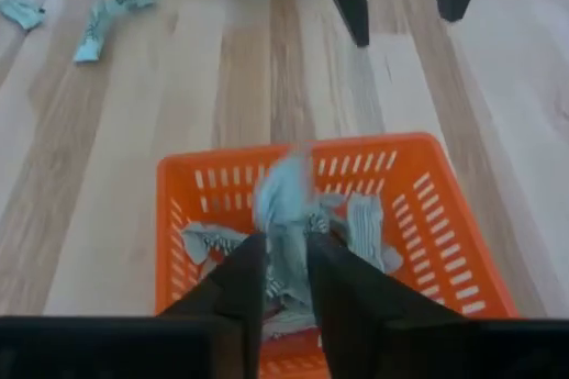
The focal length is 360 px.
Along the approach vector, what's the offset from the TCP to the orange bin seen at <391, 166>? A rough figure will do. about 10 centimetres
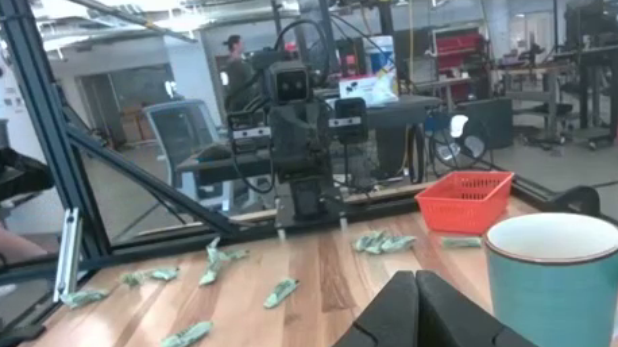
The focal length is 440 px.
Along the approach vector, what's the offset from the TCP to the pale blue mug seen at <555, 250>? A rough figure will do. about 17 centimetres
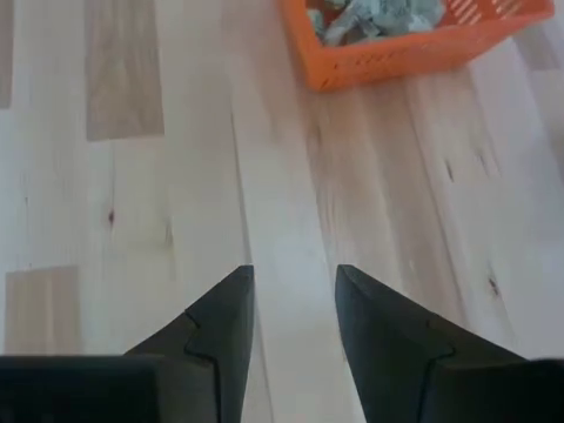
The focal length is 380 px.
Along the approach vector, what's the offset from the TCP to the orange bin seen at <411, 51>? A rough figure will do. about 15 centimetres
